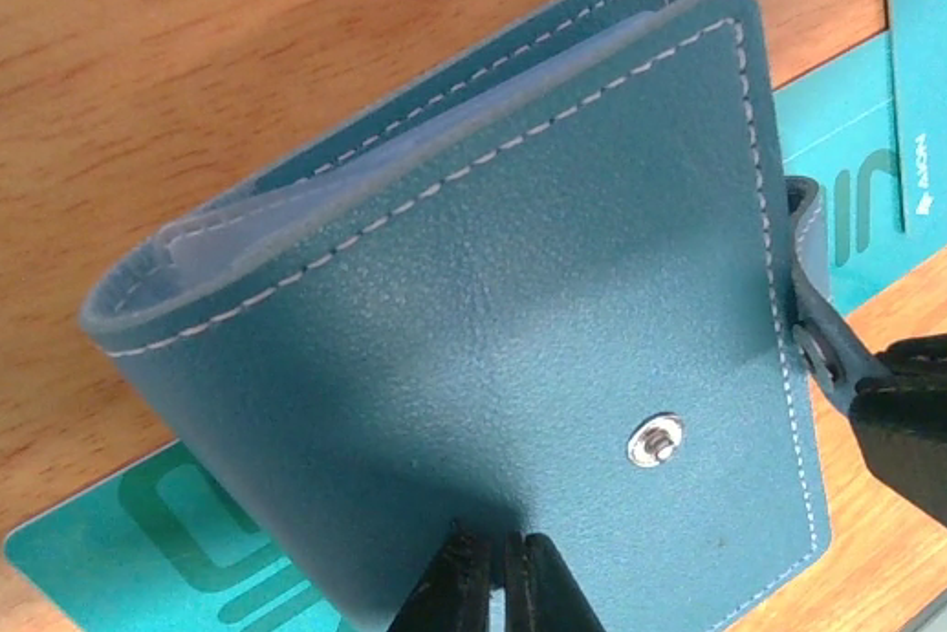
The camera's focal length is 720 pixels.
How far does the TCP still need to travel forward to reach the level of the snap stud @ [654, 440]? about 8 mm
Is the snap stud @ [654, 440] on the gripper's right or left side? right
